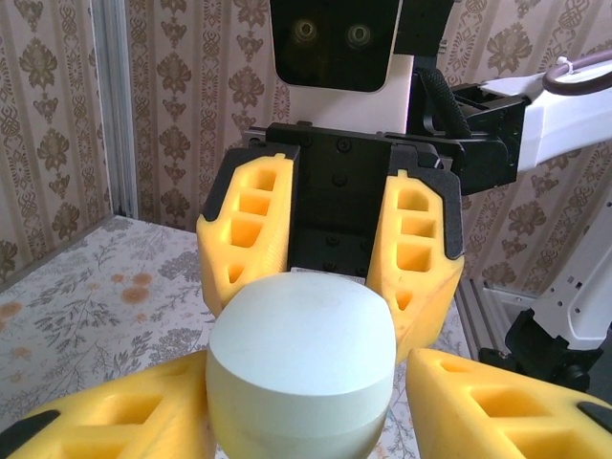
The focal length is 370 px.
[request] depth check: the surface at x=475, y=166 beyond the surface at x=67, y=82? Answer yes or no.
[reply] no
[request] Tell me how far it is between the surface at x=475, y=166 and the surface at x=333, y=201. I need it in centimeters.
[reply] approx. 11.7 cm
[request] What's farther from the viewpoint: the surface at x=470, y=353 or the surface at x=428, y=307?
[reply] the surface at x=470, y=353
